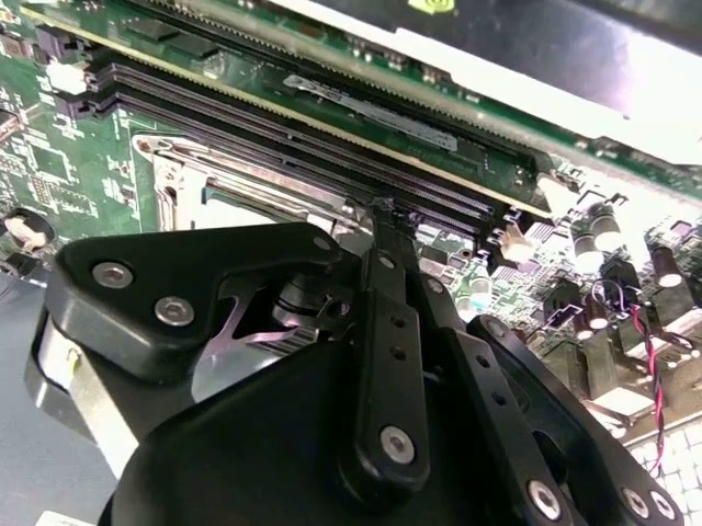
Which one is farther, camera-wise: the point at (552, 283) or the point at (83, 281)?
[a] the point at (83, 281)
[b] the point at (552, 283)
b
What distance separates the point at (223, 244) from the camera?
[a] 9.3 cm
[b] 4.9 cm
a
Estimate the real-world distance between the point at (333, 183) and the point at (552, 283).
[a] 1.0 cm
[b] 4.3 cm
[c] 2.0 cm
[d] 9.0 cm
d
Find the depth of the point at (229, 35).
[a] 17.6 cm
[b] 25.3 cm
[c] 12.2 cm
c
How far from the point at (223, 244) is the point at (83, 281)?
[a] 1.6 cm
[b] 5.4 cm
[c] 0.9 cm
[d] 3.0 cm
d
